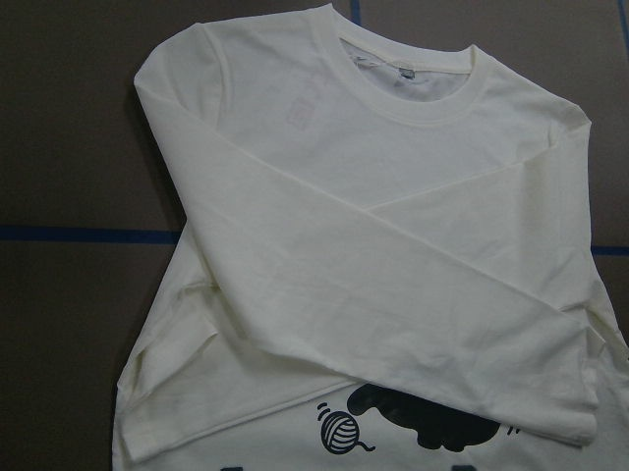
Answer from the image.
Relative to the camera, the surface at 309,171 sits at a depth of 38.8 centimetres.
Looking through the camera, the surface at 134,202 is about 33.6 centimetres away.
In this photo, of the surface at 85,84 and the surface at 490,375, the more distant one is the surface at 490,375.
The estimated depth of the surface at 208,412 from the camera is 32.2 centimetres.
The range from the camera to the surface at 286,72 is 40.3 centimetres.
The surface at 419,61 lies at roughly 46.0 centimetres from the camera.
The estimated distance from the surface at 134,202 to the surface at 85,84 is 9.7 centimetres.
